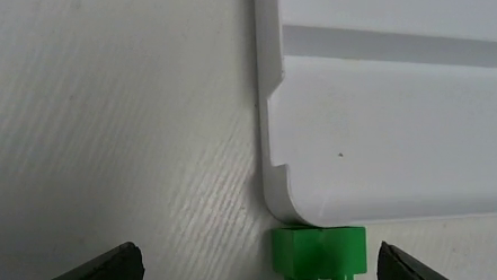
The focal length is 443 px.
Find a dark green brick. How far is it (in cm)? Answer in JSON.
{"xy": [317, 253], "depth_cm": 17.5}
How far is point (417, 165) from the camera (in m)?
0.222
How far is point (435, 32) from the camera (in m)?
0.226
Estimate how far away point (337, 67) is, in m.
0.212
